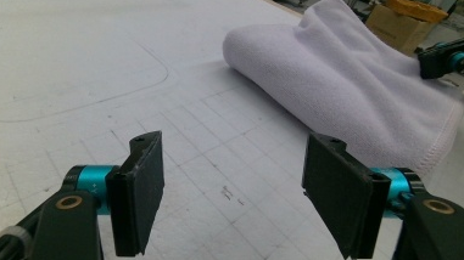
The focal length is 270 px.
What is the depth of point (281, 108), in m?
0.236
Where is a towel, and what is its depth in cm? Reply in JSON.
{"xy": [346, 84], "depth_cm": 20.5}
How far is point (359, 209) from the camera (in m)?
0.071
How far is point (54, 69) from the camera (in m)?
0.211
